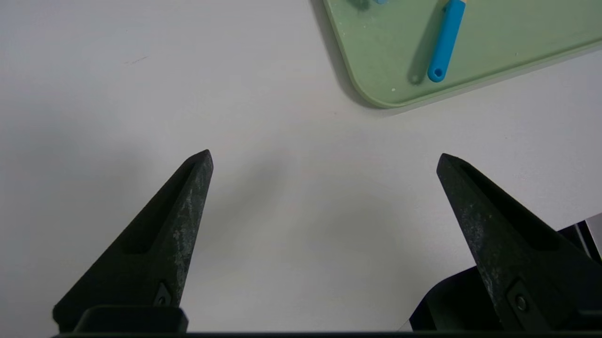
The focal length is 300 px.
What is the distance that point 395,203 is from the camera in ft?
0.791

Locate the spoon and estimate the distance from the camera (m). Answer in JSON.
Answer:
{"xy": [444, 40], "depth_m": 0.235}

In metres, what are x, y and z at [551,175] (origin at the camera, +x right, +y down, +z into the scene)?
(0.220, 0.004, 0.262)

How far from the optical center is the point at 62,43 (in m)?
0.216

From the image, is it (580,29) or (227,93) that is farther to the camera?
(580,29)

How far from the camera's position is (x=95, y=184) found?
21.2 centimetres

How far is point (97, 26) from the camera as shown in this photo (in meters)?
0.220

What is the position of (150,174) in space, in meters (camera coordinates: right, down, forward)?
(-0.108, 0.003, 0.218)

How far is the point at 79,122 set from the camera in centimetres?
21.4

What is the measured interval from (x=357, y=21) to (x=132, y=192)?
21.7cm

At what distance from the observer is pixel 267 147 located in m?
0.230

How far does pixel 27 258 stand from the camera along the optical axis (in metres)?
0.203

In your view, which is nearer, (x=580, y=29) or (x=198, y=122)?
(x=198, y=122)

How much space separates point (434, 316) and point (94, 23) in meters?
0.342

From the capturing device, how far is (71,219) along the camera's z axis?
0.684ft

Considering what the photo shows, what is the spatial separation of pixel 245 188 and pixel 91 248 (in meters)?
0.114

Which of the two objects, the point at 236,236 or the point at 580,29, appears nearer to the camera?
the point at 236,236

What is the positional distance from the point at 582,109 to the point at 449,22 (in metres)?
0.153
